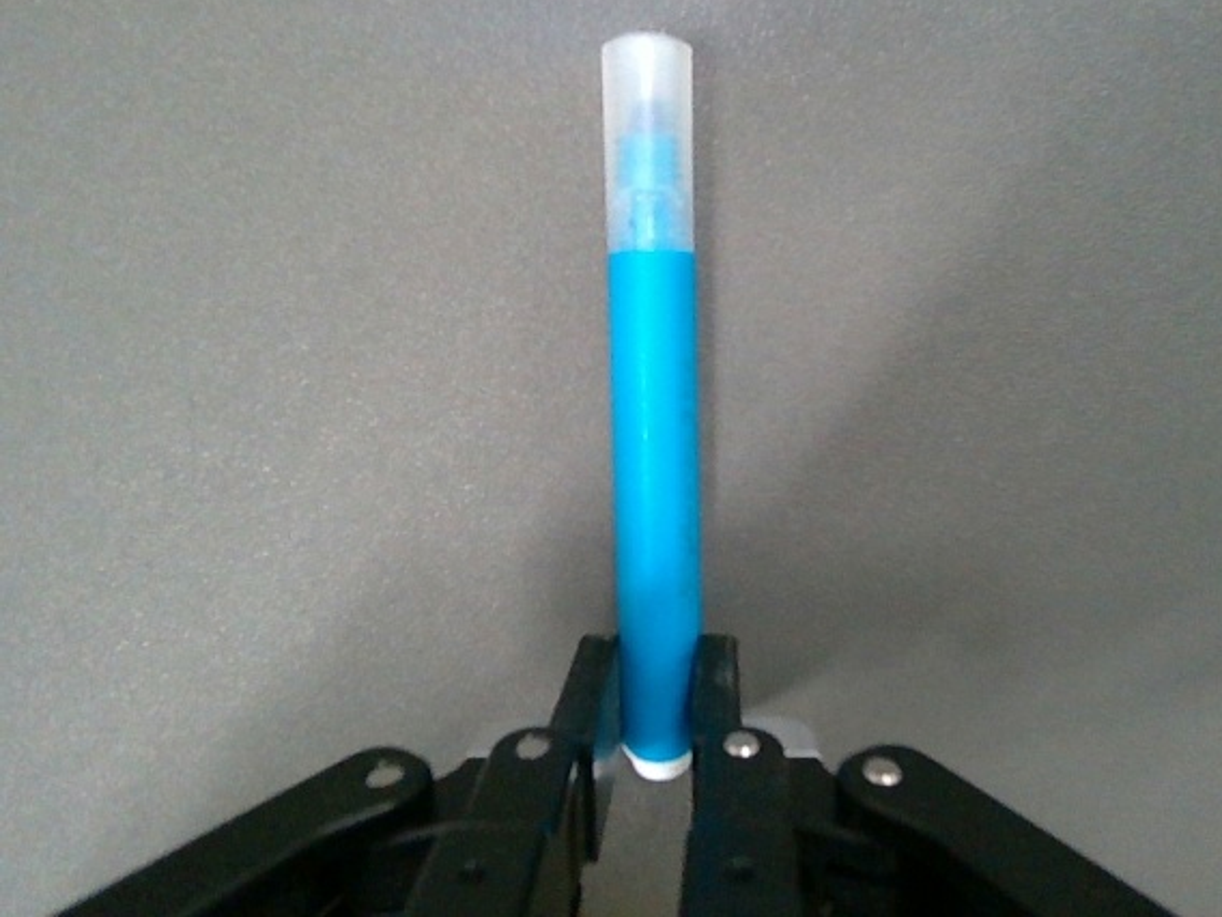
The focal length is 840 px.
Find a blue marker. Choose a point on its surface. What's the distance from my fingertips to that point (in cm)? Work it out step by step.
Where the fingertips would meet: at (639, 707), depth ≈ 16.4 cm
Blue marker: at (648, 67), depth ≈ 13.0 cm
Forward = object depth - fingertip depth = 13.0 - 16.4 = -3.4 cm
Right of the fingertips ≈ 0.4 cm
Down from the fingertips ≈ -11.2 cm
Distance = √(forward² + right² + down²) = √((-3.4)² + 0.4² + (-11.2)²) = 11.7 cm
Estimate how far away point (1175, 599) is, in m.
0.164
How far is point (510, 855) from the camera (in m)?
0.088
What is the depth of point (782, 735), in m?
0.165
